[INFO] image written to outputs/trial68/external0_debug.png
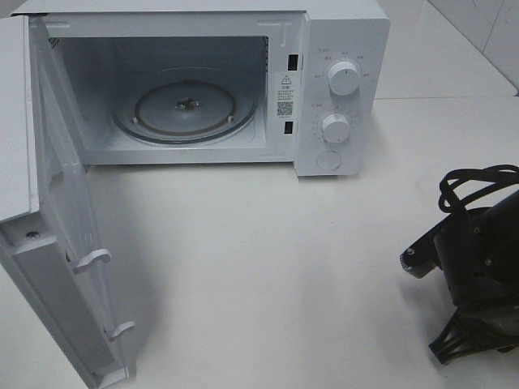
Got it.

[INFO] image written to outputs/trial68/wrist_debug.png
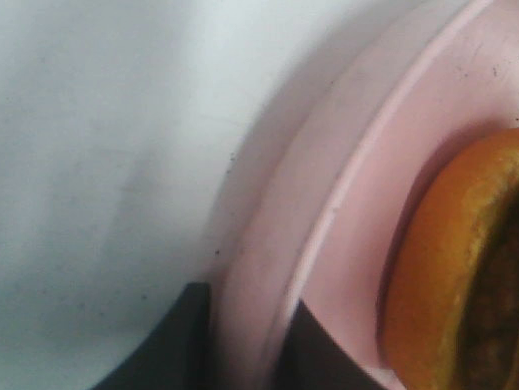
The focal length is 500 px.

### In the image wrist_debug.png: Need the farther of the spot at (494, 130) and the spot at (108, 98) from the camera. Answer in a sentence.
Between the spot at (494, 130) and the spot at (108, 98), the one lying at greater depth is the spot at (494, 130).

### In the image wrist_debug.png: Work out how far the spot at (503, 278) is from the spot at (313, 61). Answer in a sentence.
The spot at (313, 61) lies at a distance from the spot at (503, 278) of about 7.4cm.

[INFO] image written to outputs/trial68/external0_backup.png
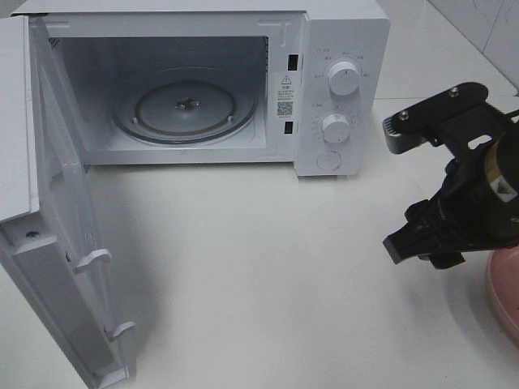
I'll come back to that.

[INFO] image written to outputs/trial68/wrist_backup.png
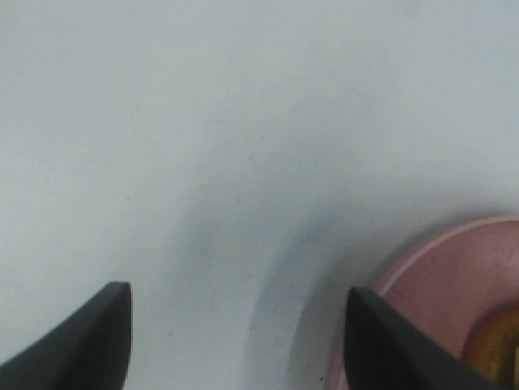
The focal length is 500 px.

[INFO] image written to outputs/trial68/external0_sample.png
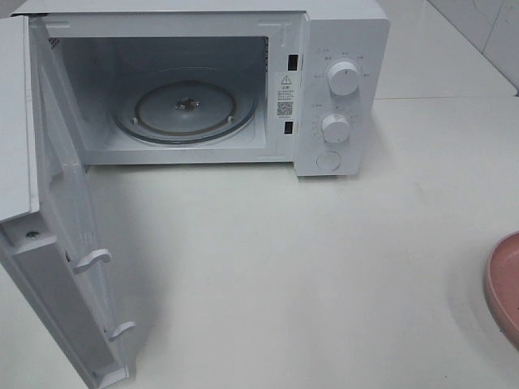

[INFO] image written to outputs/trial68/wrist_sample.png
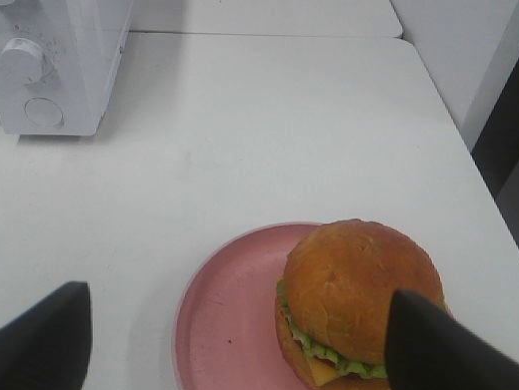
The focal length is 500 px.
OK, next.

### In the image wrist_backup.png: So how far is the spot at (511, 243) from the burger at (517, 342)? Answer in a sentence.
The actual distance between the spot at (511, 243) and the burger at (517, 342) is close to 5.0cm.

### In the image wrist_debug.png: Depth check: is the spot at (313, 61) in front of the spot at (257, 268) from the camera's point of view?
no

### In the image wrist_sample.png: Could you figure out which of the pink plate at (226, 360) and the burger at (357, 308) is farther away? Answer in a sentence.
When the pink plate at (226, 360) and the burger at (357, 308) are compared by camera distance, the farther is the pink plate.

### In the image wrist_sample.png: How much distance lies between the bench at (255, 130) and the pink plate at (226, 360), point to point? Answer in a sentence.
A string stretched from the bench at (255, 130) to the pink plate at (226, 360) would measure 26.6cm.

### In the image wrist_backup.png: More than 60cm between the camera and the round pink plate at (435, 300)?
no

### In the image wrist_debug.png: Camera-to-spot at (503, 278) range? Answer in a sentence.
Relative to the camera, the spot at (503, 278) sits at a depth of 13.2cm.

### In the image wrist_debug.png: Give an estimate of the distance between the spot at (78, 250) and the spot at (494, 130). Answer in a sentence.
The real-world distance between the spot at (78, 250) and the spot at (494, 130) is approximately 13.3cm.

